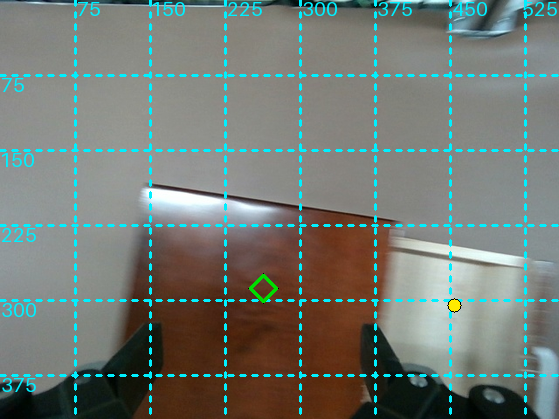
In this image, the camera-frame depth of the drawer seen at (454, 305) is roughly 14.4 inches.
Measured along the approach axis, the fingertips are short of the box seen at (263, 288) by 6.0 inches.
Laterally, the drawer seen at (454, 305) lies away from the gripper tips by 7.8 inches right.
